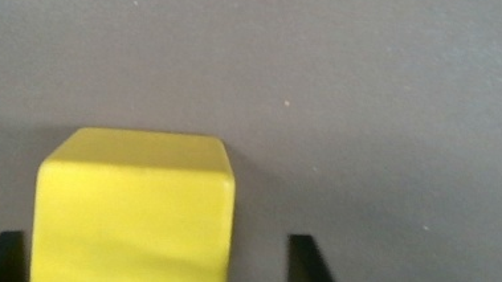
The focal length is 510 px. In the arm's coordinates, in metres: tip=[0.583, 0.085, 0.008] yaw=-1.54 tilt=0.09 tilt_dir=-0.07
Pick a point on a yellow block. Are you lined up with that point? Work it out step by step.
Yellow block: pixel (134, 204)
Where the gripper would land: (161, 253)
Error right in the image ≈ -0.005 m
Error up in the image ≈ 0.025 m
Image right, in the arm's axes = (cos(yaw), sin(yaw)) = (cos(-1.54), sin(-1.54)) = (0.031, -1.000)
Image up, in the arm's axes = (-sin(yaw), cos(yaw)) = (1.000, 0.031)
Move = error right × image right + error up × image up = -0.005 × (0.031, -1.000) + 0.025 × (1.000, 0.031) = (0.025, 0.006) m
New position = tip + move = (0.583, 0.085) + (0.025, 0.006) = (0.608, 0.091) m
Distance to move = √(0.025² + 0.006²) = 0.026 m
Lined up (within 0.02 m)? 0.026 ≥ 0.02, so no
